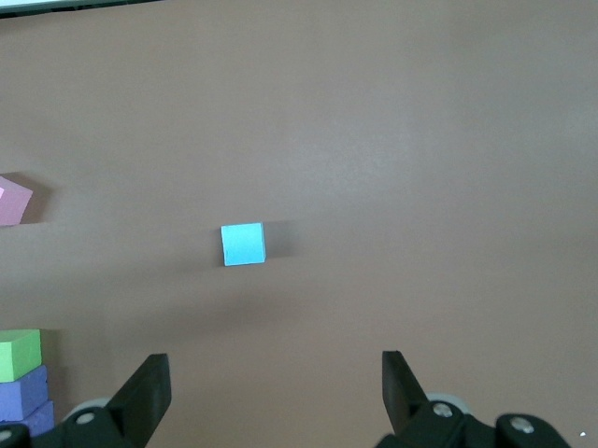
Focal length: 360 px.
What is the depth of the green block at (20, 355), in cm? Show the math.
True size ~ 7.3 cm
Opposite edges: (20, 329), (20, 376)
Apparent size = 376 - 329 = 47 px
Depth = focal length * true size / apparent size = 360 * 7.3 / 47 = 55.9 cm
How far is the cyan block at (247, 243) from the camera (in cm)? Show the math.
True size ~ 6.0 cm
Opposite edges: (222, 246), (263, 242)
Apparent size = sqrt((263 - 222)**2 + (246 - 242)**2) = 41 px
Depth = focal length * true size / apparent size = 360 * 6.0 / 41 = 52.7 cm
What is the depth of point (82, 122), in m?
0.573
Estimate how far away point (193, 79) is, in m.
0.576
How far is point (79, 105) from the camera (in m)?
0.571
